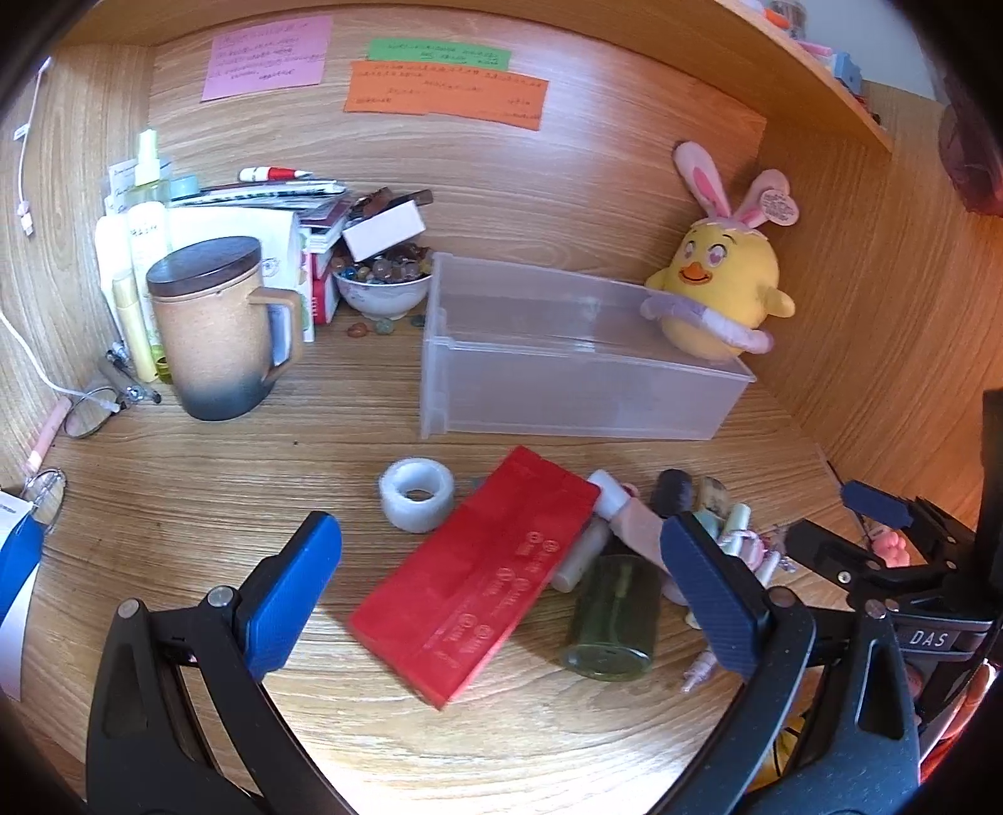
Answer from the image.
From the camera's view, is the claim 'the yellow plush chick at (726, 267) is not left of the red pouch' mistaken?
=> no
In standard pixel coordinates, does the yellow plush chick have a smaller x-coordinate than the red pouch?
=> no
